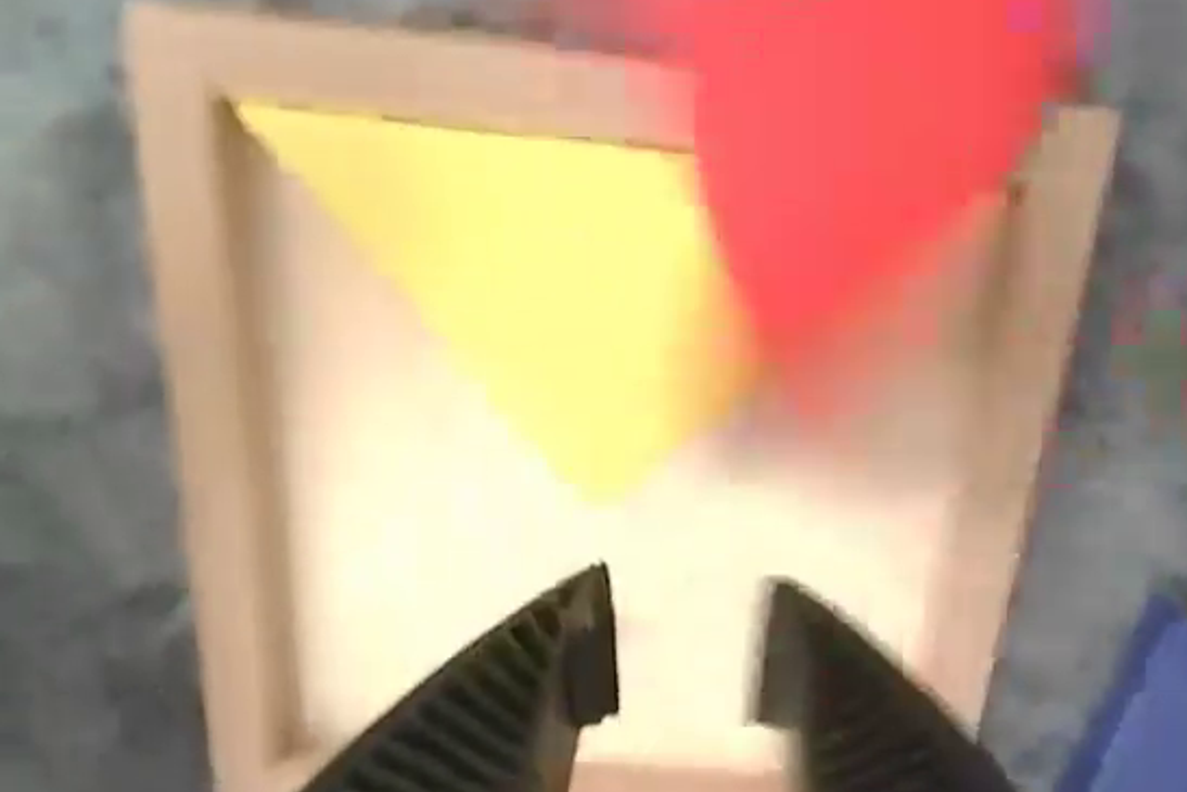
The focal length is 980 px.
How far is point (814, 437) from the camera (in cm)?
14.0
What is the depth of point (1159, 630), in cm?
14.8
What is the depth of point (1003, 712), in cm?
16.2
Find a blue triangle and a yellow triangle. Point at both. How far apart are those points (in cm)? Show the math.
Blue triangle: at (1172, 777), depth ≈ 15.5 cm
Yellow triangle: at (524, 278), depth ≈ 12.8 cm
Gap across the image ≈ 12.2 cm
Depth gap = 15.5 - 12.8 = 2.7 cm
Total distance = √(gap across the image² + depth gap²) = √(12.2² + 2.7²) = 12.5 cm
